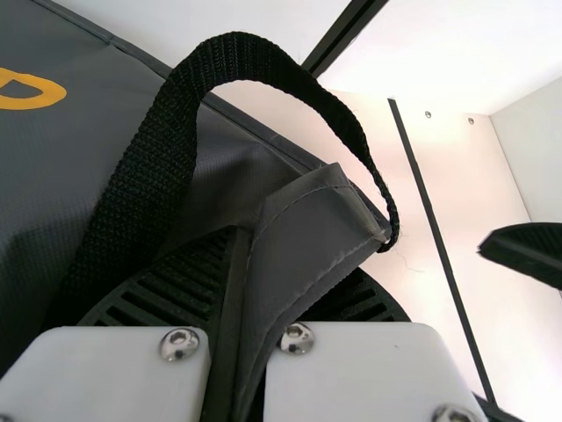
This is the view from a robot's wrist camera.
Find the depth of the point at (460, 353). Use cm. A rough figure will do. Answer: Depth: 45 centimeters.
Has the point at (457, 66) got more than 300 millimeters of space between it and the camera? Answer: yep
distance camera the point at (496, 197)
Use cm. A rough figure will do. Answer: I'd estimate 62 centimeters.
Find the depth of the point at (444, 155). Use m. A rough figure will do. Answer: Approximately 0.59 meters.
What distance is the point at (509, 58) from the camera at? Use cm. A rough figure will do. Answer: It's roughly 53 centimeters from the lens.
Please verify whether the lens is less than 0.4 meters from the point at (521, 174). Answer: nope
